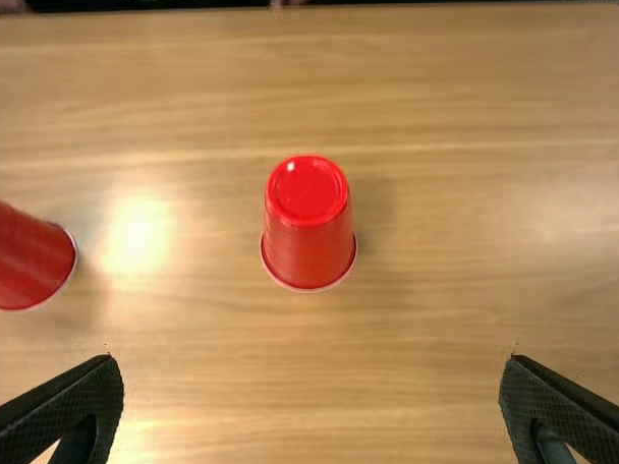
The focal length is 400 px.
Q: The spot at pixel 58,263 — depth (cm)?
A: 37.3 cm.
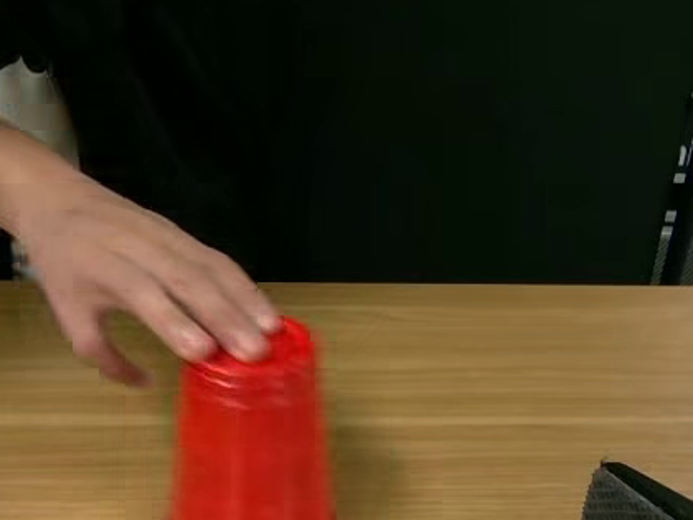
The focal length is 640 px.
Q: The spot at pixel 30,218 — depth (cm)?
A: 34.0 cm.
